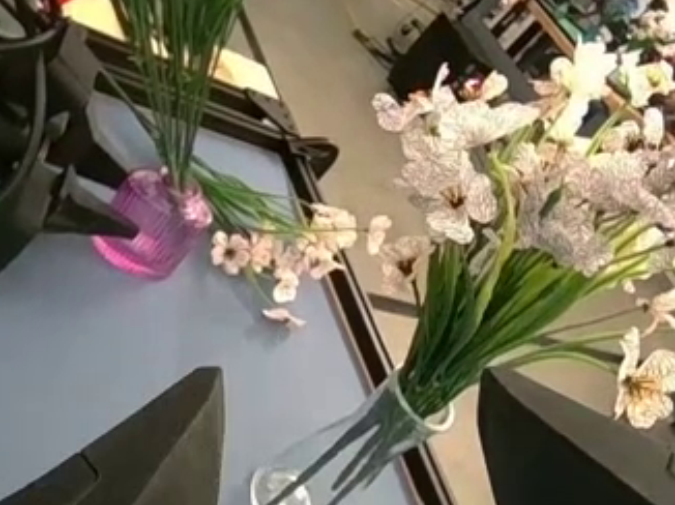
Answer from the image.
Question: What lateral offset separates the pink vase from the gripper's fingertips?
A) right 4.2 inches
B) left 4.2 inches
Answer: B

